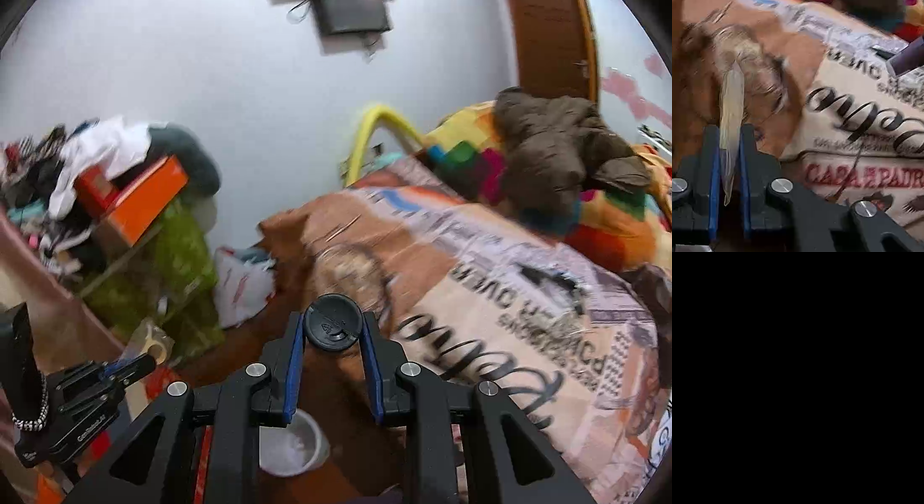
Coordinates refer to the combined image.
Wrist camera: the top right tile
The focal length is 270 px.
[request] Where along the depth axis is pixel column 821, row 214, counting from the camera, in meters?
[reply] 0.074 m
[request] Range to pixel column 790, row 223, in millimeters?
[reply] 74 mm
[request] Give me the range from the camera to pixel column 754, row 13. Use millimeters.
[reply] 493 mm
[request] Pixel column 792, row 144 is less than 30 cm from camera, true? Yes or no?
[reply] no
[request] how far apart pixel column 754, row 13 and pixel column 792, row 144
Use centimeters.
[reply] 26.6 cm
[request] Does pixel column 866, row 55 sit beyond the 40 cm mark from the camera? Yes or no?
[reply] yes
